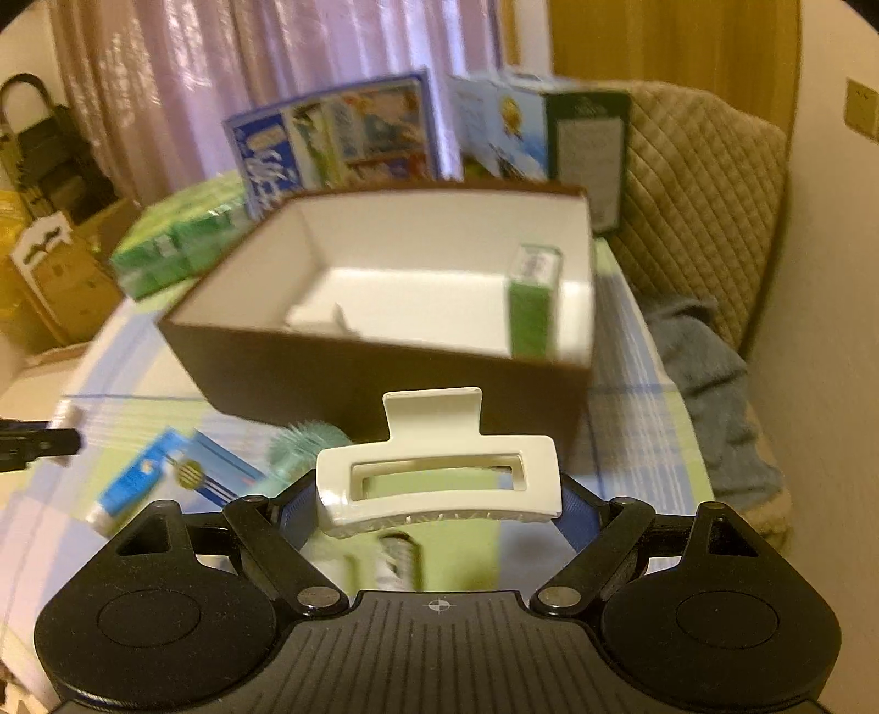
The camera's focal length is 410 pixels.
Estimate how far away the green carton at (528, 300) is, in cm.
25.9
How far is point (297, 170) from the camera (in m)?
0.491
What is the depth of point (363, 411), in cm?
28.6
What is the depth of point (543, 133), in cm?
36.9
